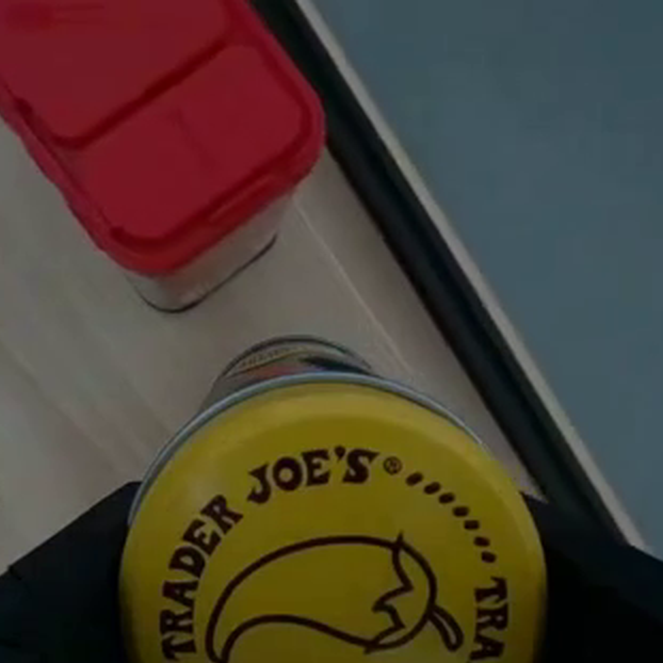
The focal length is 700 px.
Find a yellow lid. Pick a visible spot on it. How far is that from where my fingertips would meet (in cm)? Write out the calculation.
Where the fingertips would meet: pixel (317, 503), depth ≈ 10.9 cm
Yellow lid: pixel (335, 572), depth ≈ 7.3 cm
Ahead = object depth - fingertip depth = 7.3 - 10.9 = -3.6 cm
Right of the fingertips ≈ -0.2 cm
Down from the fingertips ≈ 0.1 cm
Distance = √(ahead² + right² + down²) = √((-3.6)² + (-0.2)² + 0.1²) = 3.6 cm
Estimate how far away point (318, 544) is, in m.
0.07
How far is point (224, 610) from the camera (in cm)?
7.3
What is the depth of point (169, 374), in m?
0.21
